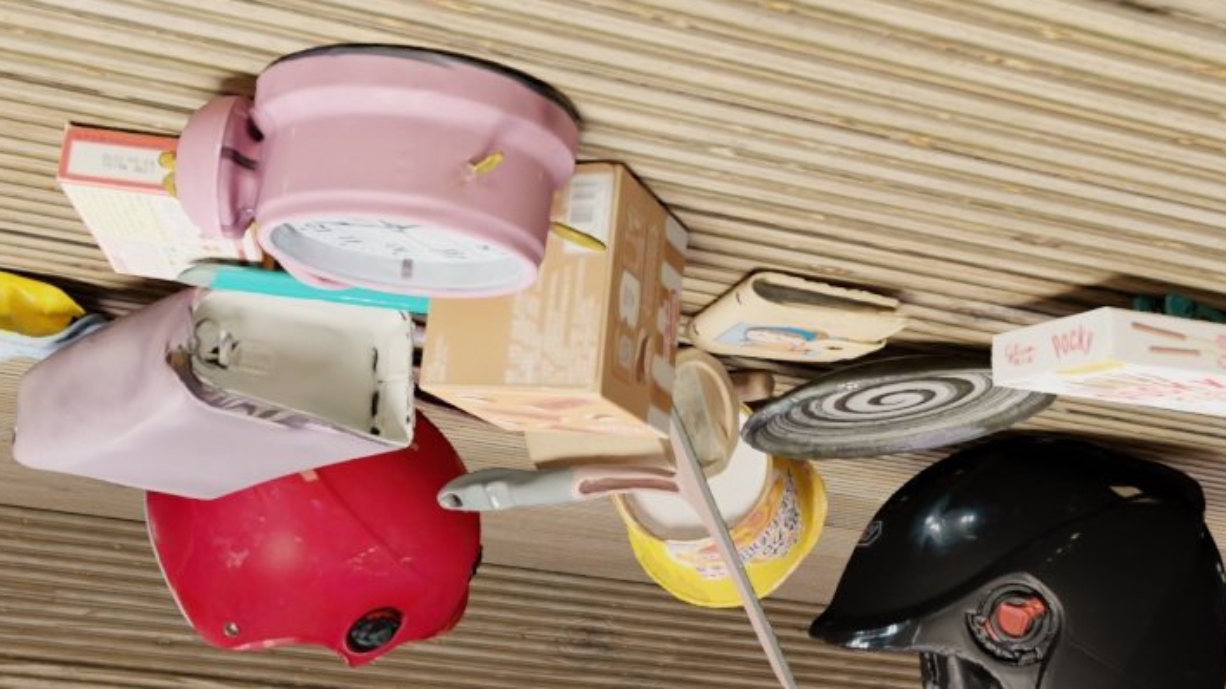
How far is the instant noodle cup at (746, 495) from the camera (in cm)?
106.9
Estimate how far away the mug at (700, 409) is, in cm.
96.4
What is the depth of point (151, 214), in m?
0.69
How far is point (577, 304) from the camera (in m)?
0.62
